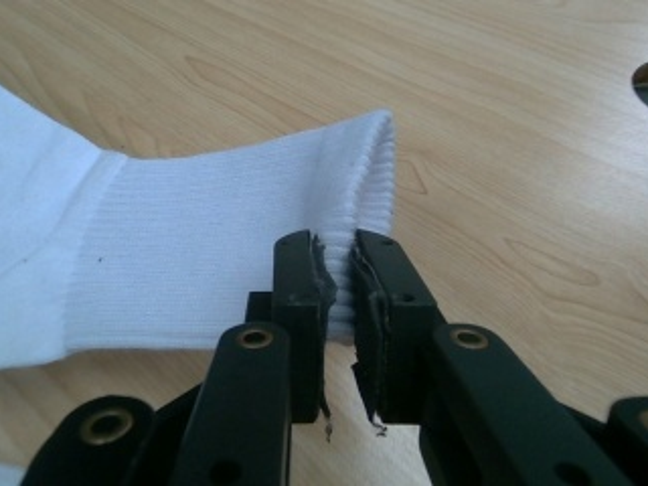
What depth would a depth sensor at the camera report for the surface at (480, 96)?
23.0 cm

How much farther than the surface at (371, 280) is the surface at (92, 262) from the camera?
6.1 cm

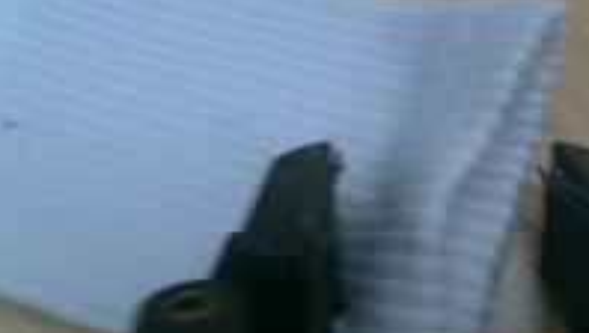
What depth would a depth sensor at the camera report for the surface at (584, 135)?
10.5 cm

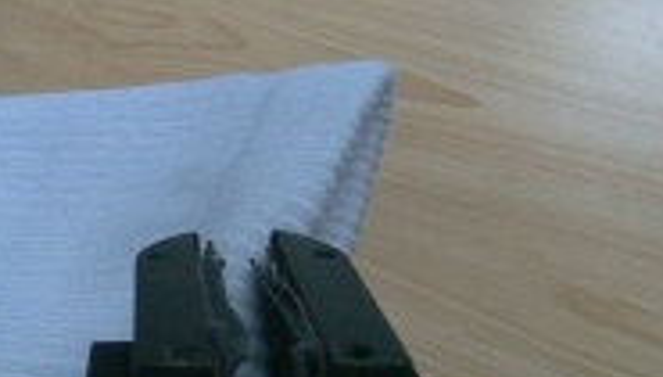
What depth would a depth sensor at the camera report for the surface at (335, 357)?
7.6 cm

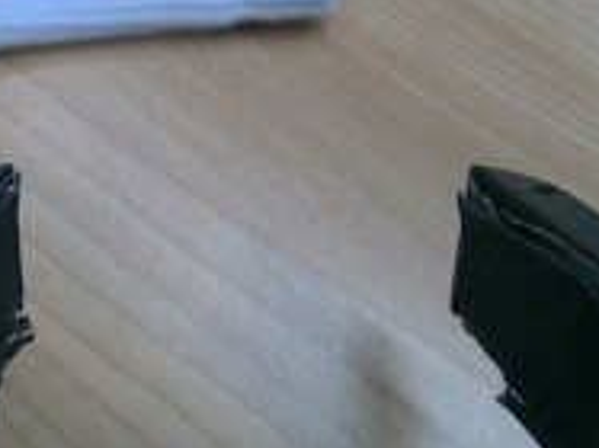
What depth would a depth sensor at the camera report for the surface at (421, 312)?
14.9 cm

